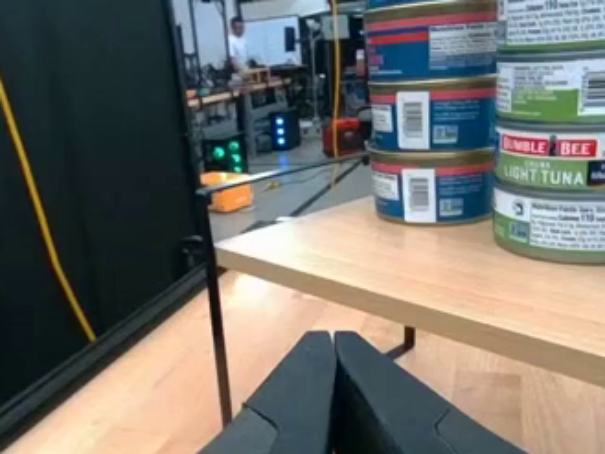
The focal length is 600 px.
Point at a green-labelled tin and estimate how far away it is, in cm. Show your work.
Position in the image: (596, 85)
Edge pixels: (593, 52), (597, 122)
Span in the image = √((597 - 593)² + (122 - 52)²) = 70 px
Actual span ≈ 3.0 cm
Depth = focal length · actual span / span in the image = 600 · 3.0 / 70 = 25.7 cm
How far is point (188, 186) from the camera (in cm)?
198.6
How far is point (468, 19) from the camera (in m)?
0.323
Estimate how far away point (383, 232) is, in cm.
36.5
